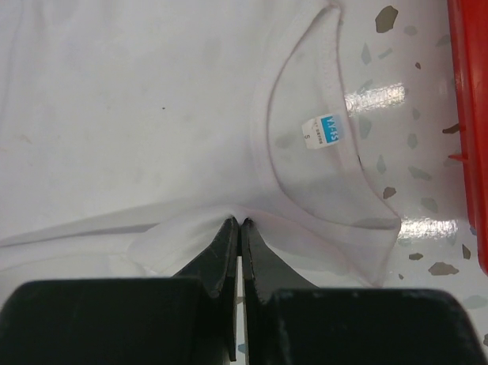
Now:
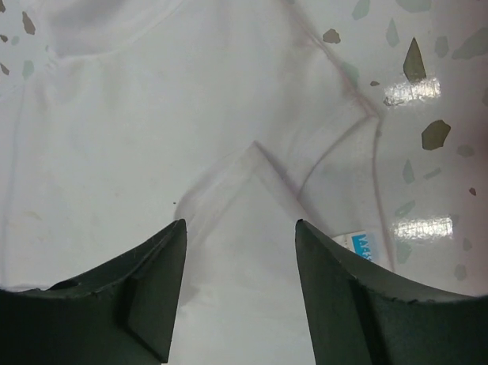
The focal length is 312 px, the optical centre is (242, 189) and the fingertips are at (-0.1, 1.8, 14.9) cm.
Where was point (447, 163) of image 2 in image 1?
[396, 42]
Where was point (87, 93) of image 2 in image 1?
[83, 11]
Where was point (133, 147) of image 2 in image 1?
[125, 60]
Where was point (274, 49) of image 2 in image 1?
out of view
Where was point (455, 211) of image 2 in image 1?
[405, 85]
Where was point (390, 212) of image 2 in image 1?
[352, 92]
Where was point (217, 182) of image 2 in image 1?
[203, 84]
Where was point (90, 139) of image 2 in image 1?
[84, 55]
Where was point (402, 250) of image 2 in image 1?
[364, 125]
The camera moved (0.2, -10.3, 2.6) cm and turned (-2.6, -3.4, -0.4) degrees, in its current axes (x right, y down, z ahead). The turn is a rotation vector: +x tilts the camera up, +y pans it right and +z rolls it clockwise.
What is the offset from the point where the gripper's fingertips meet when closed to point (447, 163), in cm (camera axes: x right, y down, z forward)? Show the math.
Same point in image 1: (396, 42)
Lens distortion: small
Corrected for the turn = (396, 42) rotated by (2.6, 3.4, 0.4) degrees = (425, 20)
Parallax in y = 20 - 163 = -143 px
Pixels from centre = 20 - 189 = -169 px
Depth = (focal length · move down - pixels from centre · move ahead) / parallax = (312 · (-10.3) - (-169) · 2.6) / (-143) = (-3213.6 - (-439.4)) / (-143) = -2774.2 / (-143) = 19.4 cm
Right of the camera ≈ 12.9 cm
Down from the camera ≈ -1.7 cm
Offset = (right, down, depth) - fingertips = (12.9, -1.7, 19.4) - (-0.1, 1.8, 14.9) = (13.0, -3.5, 4.5) cm
Would the fingertips close on that exact spot? no
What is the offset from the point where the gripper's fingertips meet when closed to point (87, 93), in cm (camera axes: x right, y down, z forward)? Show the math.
Same point in image 1: (83, 11)
Lens distortion: small
Corrected for the turn = (83, 11) rotated by (2.6, 3.4, 0.4) degrees = (103, -4)
Parallax in y = -4 - 93 = -97 px
Pixels from centre = -4 - 189 = -193 px
Depth = (focal length · move down - pixels from centre · move ahead) / parallax = (312 · (-10.3) - (-193) · 2.6) / (-97) = (-3213.6 - (-501.8)) / (-97) = -2711.8 / (-97) = 28.0 cm
Right of the camera ≈ -14.2 cm
Down from the camera ≈ -8.7 cm
Offset = (right, down, depth) - fingertips = (-14.2, -8.7, 28.0) - (-0.1, 1.8, 14.9) = (-14.1, -10.5, 13.1) cm
Would the fingertips close on that exact spot? no
